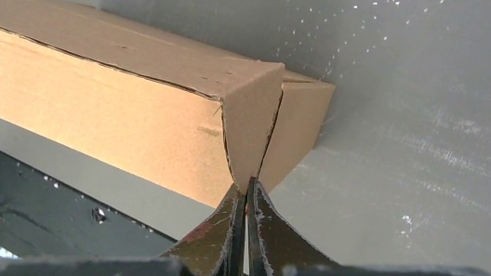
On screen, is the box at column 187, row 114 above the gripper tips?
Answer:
yes
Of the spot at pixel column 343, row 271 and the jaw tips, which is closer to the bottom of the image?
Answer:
the spot at pixel column 343, row 271
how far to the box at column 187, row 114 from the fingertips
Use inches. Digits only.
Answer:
1.6
